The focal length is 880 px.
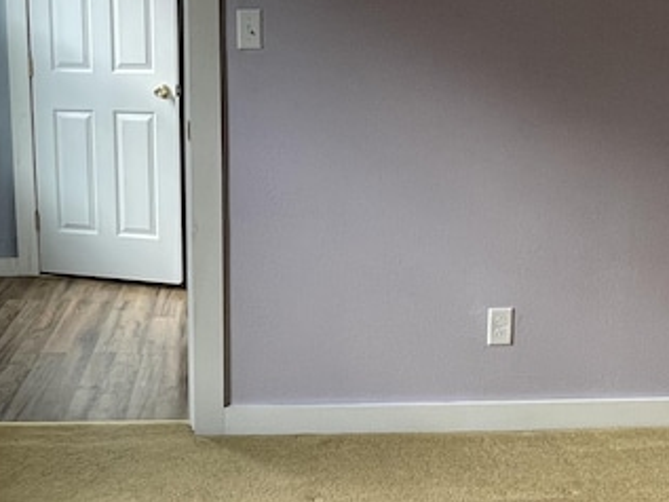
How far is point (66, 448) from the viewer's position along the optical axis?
252 cm

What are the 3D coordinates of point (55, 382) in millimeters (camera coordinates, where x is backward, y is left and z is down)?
(-2986, 940, 440)

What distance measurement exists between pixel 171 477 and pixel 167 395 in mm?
545

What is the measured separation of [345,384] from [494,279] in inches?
21.0

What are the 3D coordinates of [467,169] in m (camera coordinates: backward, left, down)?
(-2.51, -0.38, -0.23)

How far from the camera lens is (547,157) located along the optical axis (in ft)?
8.27

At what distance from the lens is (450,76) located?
2.44 meters

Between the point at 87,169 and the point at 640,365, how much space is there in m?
2.56

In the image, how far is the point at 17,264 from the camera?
4.19 m

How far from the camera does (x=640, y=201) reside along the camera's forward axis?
8.46 feet

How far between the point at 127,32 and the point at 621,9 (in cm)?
228

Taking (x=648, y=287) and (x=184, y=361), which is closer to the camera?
(x=648, y=287)

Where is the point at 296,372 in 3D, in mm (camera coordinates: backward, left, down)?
(-2606, 113, 349)

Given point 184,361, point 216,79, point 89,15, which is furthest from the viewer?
point 89,15

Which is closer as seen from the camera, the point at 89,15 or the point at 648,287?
the point at 648,287

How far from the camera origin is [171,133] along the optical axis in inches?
155

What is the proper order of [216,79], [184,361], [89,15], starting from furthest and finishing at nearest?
[89,15], [184,361], [216,79]

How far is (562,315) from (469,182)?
0.49 m

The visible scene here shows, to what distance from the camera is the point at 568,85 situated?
247 cm

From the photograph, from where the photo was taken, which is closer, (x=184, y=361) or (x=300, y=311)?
(x=300, y=311)

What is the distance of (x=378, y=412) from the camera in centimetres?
264

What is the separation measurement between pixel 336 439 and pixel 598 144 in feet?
3.71

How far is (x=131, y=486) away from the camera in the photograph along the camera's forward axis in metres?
2.34
